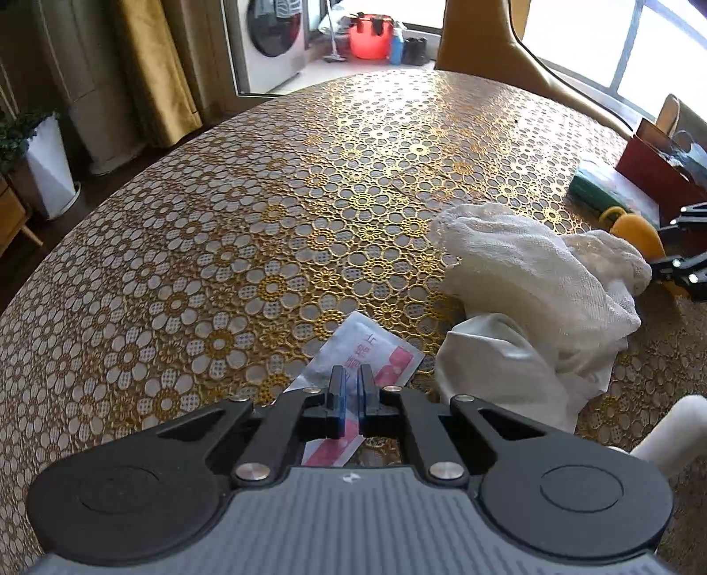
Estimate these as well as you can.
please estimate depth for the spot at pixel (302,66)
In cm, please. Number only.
165.4

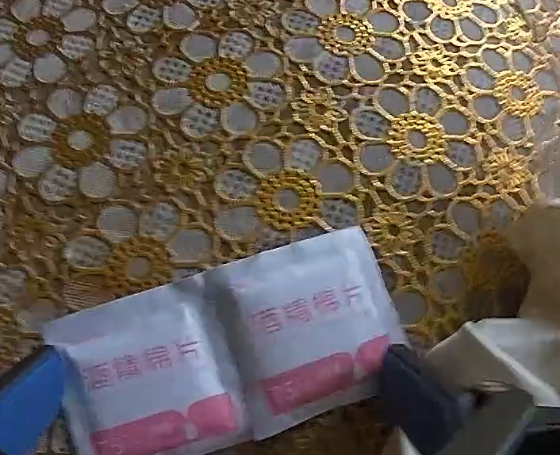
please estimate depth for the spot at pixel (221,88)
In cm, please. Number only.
18.0

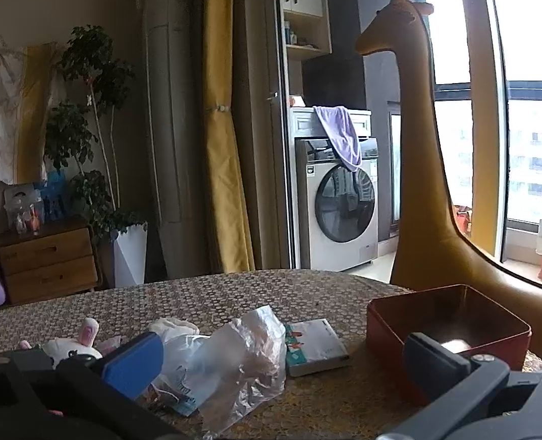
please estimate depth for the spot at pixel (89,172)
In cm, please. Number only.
185.7

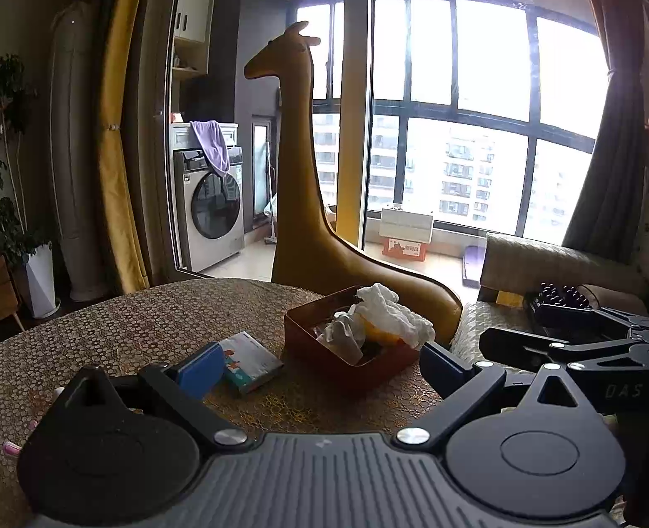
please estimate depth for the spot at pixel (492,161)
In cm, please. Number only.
215.7

